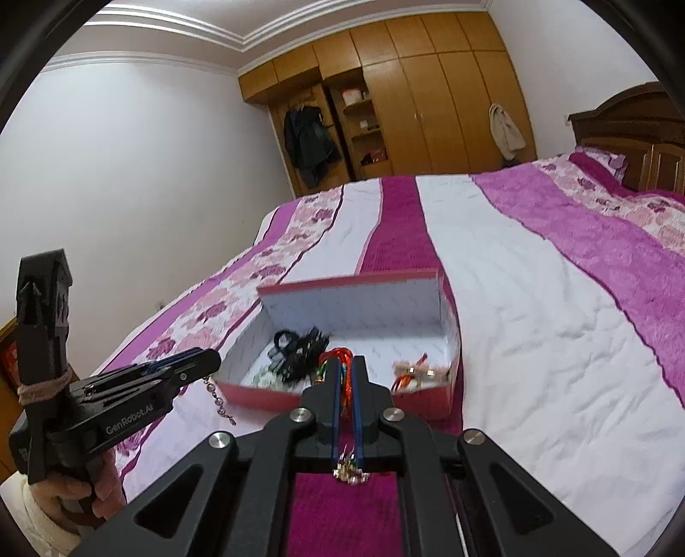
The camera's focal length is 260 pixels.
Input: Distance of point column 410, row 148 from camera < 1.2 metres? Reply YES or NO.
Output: NO
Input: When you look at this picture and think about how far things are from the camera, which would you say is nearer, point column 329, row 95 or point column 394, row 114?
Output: point column 394, row 114
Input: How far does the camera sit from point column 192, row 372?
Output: 0.16 metres
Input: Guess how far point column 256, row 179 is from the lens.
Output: 2.57 metres
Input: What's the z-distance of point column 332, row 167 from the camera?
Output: 2.86 metres
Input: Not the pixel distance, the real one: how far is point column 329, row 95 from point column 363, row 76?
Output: 0.70 metres
